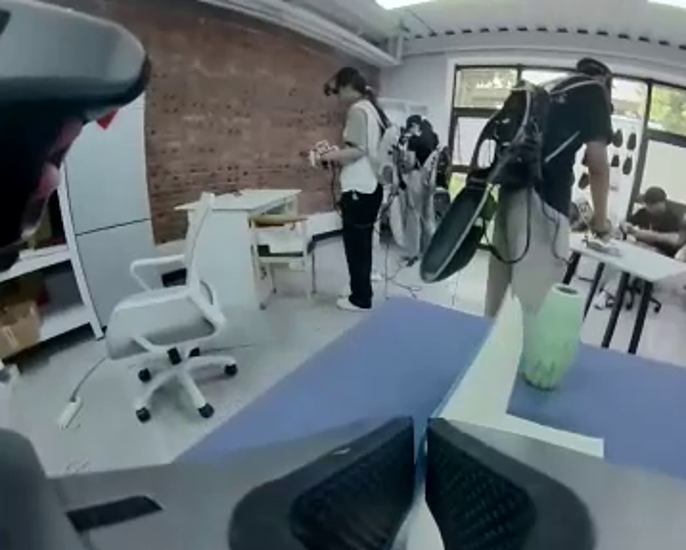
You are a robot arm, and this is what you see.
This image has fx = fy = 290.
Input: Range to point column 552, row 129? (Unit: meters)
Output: 0.82
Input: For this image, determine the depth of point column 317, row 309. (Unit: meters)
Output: 2.39
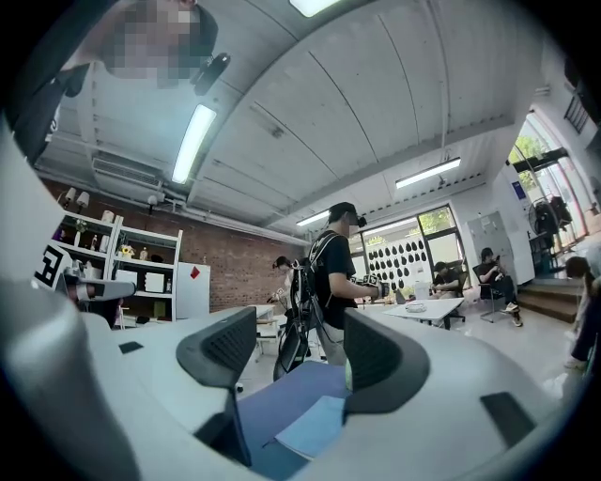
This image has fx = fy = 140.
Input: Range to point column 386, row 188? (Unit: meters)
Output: 2.89
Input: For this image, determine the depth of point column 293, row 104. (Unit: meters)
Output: 1.28
